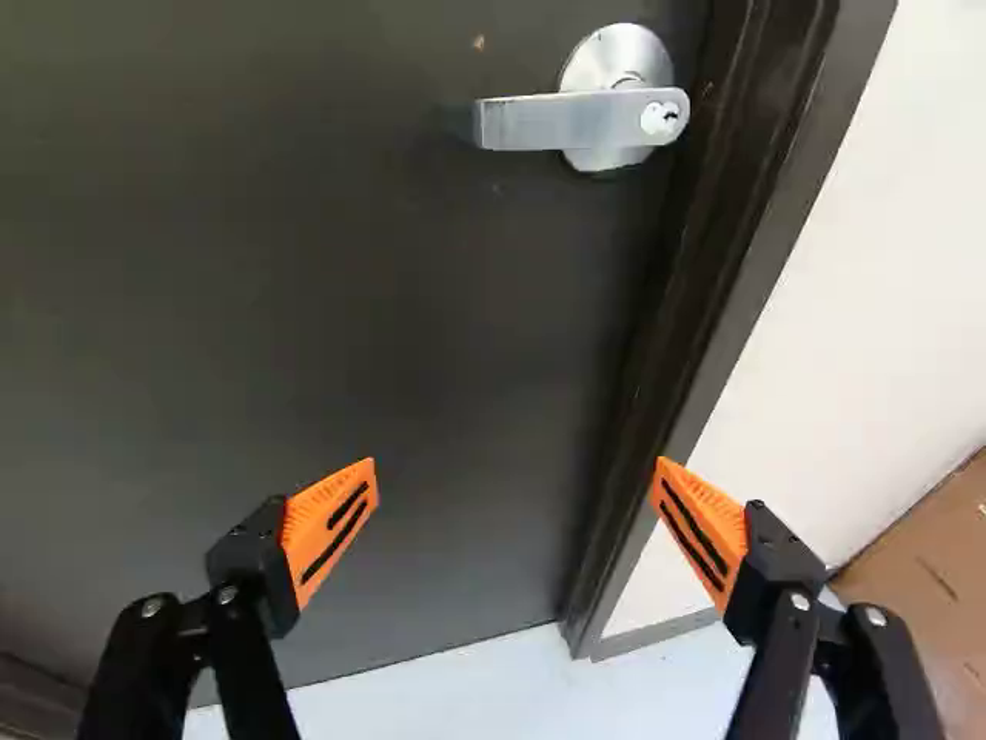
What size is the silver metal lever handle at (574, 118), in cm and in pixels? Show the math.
True size ≈ 12.3 cm
Edge pixels: (471, 120), (687, 116)
Size in pixels = √((687 − 471)² + (120 − 116)²) = 216 px
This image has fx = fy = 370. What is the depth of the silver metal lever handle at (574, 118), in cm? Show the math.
Distance from the camera = focal length × true size ÷ size in pixels = 370 × 12.3 ÷ 216 = 21.1 cm
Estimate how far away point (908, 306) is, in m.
0.360
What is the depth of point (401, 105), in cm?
23.2
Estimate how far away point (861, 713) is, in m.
0.086
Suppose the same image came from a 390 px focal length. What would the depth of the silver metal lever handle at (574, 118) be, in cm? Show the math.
Distance from the camera = focal length × true size ÷ size in pixels = 390 × 12.3 ÷ 216 = 22.2 cm
